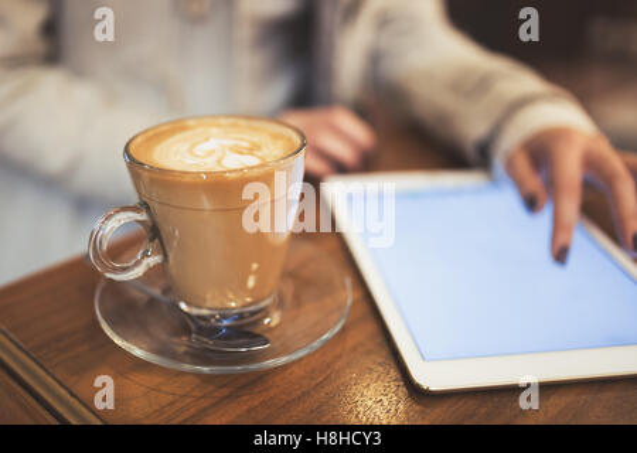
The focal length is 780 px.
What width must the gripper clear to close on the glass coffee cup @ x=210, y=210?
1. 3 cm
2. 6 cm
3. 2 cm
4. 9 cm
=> 4.
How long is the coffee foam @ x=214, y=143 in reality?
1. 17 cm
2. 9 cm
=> 2.
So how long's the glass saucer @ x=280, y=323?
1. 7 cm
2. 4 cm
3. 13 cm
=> 3.
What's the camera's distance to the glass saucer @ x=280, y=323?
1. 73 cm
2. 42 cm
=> 2.
